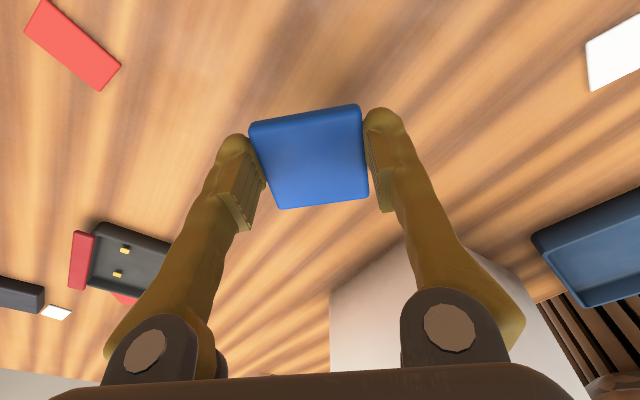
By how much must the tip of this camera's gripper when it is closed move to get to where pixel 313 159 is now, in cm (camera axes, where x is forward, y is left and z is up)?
(-0.4, -0.1, -0.5)

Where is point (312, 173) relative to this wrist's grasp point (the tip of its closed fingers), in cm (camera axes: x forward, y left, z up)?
(0.2, -0.1, -1.1)

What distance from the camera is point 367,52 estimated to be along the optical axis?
6.34 inches

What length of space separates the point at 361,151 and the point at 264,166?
4.5 centimetres

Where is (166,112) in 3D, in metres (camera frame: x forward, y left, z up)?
(0.186, 0.101, 0.057)

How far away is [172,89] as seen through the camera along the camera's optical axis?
176 mm

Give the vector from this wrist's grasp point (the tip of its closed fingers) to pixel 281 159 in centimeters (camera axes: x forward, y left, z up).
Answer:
(-0.4, 1.4, -0.5)

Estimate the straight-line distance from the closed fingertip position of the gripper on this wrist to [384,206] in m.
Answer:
0.047

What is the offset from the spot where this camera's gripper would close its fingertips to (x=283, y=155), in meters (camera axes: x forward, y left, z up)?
(-0.005, 0.012, -0.003)

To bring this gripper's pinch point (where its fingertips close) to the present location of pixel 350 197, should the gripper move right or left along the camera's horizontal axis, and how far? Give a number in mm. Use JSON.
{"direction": "right", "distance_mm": 20}

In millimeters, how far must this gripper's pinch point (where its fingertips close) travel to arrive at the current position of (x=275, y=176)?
21

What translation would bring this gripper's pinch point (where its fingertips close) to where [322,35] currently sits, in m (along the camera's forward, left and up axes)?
(0.022, -0.005, 0.067)

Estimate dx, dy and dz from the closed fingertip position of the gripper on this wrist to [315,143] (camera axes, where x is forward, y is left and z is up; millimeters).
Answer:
(-9, -2, 2)

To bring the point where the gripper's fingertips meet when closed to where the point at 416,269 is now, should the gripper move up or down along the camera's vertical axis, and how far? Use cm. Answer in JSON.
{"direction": "down", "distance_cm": 4.2}

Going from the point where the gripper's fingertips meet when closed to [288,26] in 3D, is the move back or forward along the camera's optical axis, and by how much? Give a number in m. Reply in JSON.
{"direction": "forward", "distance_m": 0.019}

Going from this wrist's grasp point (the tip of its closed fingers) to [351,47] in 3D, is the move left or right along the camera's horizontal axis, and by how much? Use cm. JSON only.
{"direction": "right", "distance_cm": 2.2}

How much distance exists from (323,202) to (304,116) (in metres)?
0.047

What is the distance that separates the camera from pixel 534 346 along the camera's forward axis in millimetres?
225

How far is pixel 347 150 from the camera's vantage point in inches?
4.98

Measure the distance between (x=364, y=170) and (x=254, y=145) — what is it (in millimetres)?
52
